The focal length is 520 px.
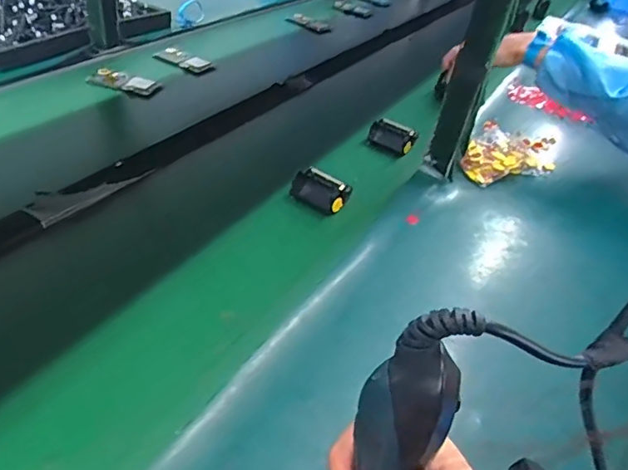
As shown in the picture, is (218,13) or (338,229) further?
(218,13)

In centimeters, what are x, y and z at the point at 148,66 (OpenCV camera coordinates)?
(-33.5, -34.2, 103.6)

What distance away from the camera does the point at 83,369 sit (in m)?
0.460

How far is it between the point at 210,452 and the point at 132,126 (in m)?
0.842

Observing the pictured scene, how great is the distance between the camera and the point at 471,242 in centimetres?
69.5

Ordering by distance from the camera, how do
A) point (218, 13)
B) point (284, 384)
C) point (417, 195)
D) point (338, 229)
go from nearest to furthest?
point (284, 384)
point (338, 229)
point (417, 195)
point (218, 13)

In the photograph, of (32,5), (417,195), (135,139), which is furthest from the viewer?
(135,139)

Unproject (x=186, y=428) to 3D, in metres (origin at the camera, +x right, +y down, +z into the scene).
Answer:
(-0.103, 0.156, 0.415)

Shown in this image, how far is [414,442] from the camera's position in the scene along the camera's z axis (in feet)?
0.773

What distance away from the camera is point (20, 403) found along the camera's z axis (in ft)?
1.418

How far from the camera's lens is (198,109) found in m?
1.019

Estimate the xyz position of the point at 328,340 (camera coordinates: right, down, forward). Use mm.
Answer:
(14, 106, 524)

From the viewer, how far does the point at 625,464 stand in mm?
636

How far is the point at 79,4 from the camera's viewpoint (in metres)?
1.007

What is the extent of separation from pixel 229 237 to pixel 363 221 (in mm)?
181

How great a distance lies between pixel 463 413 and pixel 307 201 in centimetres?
33.8

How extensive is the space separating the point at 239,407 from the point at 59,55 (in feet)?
2.722

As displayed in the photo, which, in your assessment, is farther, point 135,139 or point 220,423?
point 135,139

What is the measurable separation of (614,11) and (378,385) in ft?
8.336

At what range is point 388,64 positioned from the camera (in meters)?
1.403

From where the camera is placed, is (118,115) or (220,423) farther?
(118,115)

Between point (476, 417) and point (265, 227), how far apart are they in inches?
12.71

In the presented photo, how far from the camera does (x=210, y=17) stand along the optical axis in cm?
187.2
